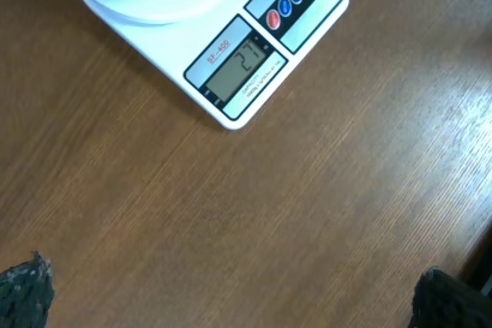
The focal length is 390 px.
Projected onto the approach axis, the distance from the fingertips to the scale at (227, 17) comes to 25.1 centimetres.
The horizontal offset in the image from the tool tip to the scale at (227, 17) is 1.0 centimetres left.
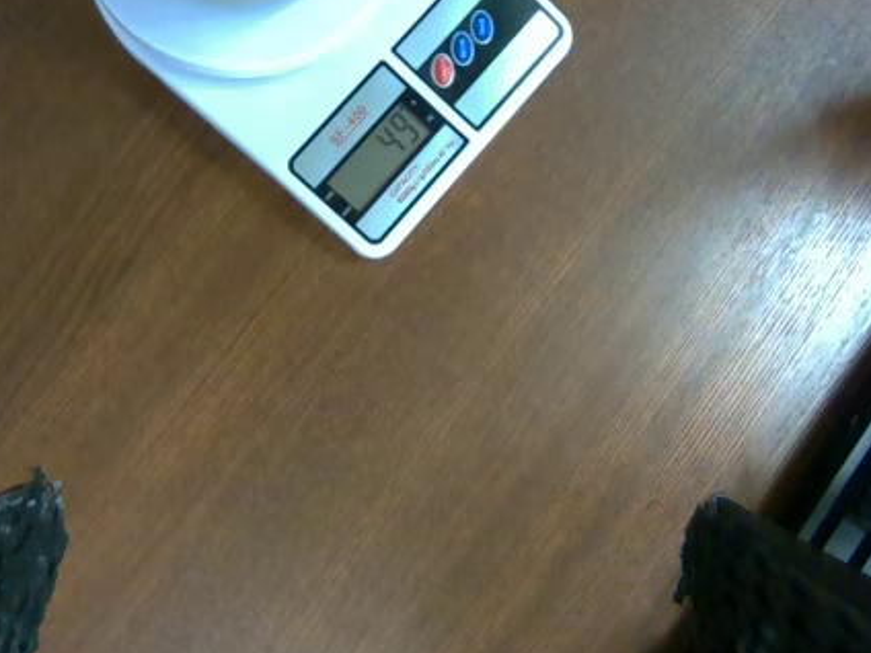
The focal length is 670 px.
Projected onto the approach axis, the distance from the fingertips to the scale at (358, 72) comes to 25.0 centimetres.
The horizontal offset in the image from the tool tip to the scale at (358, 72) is 1.2 centimetres left.
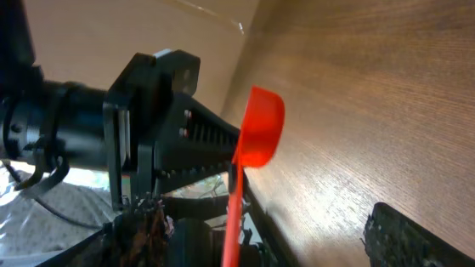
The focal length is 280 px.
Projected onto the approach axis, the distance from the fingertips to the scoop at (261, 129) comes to 8.3 centimetres.
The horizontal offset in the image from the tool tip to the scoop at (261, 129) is 0.6 centimetres left.
